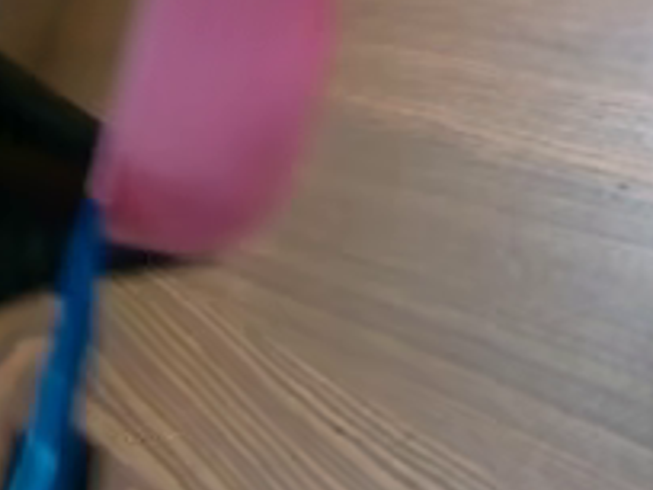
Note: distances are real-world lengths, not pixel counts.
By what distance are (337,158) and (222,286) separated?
0.102 meters

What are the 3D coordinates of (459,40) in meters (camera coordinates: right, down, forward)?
(0.060, -0.093, 0.477)

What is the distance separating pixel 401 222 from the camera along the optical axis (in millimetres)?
475

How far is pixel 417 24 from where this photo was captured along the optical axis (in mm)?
503

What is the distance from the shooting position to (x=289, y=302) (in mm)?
519

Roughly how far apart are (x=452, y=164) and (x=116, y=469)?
0.281 meters

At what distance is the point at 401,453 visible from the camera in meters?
0.439

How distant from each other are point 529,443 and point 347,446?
0.100 m

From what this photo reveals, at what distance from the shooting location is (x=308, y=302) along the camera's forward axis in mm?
509

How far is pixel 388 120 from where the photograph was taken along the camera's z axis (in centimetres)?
49.8

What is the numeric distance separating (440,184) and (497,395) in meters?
0.103

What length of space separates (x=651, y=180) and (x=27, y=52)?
22.82 inches

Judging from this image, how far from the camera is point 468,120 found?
0.460 metres

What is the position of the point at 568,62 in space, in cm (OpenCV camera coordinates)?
(9.8, -7.4, 42.7)

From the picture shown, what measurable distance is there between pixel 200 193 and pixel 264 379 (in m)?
0.347

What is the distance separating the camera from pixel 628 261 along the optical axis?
0.382 metres

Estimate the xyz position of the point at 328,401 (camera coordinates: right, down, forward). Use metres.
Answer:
(0.000, 0.073, 0.481)

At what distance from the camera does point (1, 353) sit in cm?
75.6
